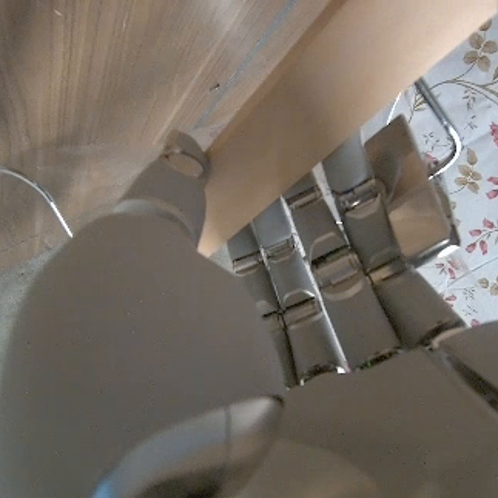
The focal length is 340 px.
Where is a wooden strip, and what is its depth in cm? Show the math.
Pixel: (375, 40)
Opposite edges: (288, 54), (354, 131)
Apparent span = √((354 − 288)² + (131 − 54)²) = 101 px
Real span ≈ 2.8 cm
Depth = focal length × real span ÷ apparent span = 340 × 2.8 ÷ 101 = 9.4 cm
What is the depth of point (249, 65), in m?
0.44
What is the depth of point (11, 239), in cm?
59.4
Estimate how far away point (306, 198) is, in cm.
12.9
